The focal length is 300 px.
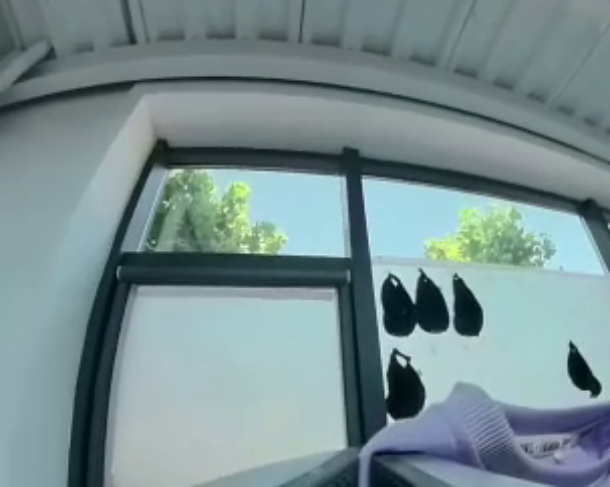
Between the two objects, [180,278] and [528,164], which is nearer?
[180,278]

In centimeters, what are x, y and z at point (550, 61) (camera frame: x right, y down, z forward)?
(123.2, -105.5, 123.2)

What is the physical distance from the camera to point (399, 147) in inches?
58.69

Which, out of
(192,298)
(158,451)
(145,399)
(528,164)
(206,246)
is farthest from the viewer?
(528,164)

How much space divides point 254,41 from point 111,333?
137.7cm

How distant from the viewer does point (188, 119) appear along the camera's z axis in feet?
4.60

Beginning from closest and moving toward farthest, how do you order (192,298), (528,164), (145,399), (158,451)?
(158,451) < (145,399) < (192,298) < (528,164)

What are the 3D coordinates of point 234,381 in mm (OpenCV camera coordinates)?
(-239, 433, 910)

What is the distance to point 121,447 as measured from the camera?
0.77 m

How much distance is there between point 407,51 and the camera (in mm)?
1374

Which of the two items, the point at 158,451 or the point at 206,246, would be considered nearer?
the point at 158,451

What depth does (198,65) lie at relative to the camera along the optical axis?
4.266 feet

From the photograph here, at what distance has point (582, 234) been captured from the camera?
1489 millimetres

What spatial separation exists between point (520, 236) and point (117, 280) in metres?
1.89

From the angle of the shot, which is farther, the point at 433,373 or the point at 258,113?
the point at 258,113

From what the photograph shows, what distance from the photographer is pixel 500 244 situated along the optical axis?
135.1 cm

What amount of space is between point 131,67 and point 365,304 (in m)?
1.46

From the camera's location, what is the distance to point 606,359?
973 mm

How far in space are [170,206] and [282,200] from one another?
513mm

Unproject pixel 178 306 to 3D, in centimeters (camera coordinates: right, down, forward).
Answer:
(-46.1, 21.4, 106.1)

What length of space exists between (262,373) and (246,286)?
32.8cm

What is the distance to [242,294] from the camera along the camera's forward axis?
3.600 feet

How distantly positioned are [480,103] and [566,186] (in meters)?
0.86
